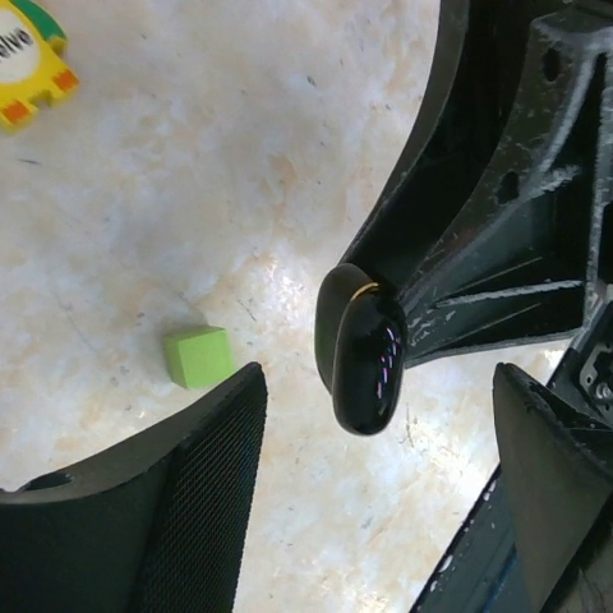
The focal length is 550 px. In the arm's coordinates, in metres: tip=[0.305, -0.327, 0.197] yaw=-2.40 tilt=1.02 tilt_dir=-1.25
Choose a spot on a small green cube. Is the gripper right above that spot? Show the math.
Small green cube: pixel (197, 348)
Going straight down, the gripper lands at: (333, 370)
Error right in the picture ≈ -0.008 m
Error up in the picture ≈ 0.002 m
Picture right, in the arm's axes = (cos(yaw), sin(yaw)) = (cos(-2.40), sin(-2.40)) = (-0.737, -0.675)
Picture up, in the arm's axes = (-sin(yaw), cos(yaw)) = (0.675, -0.737)
Move = error right × picture right + error up × picture up = -0.008 × (-0.737, -0.675) + 0.002 × (0.675, -0.737) = (0.007, 0.004) m
Target = tip + move = (0.305, -0.327) + (0.007, 0.004) = (0.312, -0.323) m
Length of the move = √(0.007² + 0.004²) = 0.008 m
Lined up (within 0.02 m)? 0.008 < 0.02, so yes
